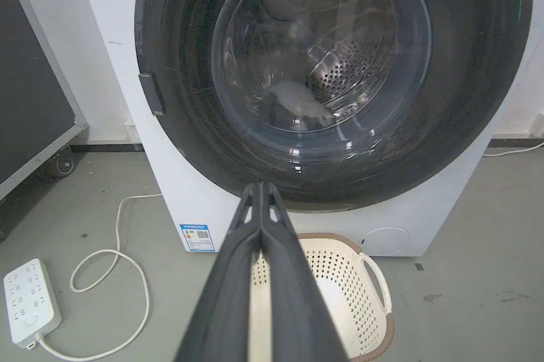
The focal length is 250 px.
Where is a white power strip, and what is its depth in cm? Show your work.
Position in the image: (31, 305)
Endpoints: (7, 311), (54, 297)
Apparent size = sqrt((54 - 7)**2 + (311 - 297)**2) = 49 px
Real size ~ 11.4 cm
Distance = focal length * real size / apparent size = 250 * 11.4 / 49 = 58.2 cm
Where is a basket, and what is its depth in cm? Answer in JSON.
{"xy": [360, 314], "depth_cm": 48.7}
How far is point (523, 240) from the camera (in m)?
0.649
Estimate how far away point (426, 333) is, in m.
0.500
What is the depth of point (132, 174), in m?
1.022
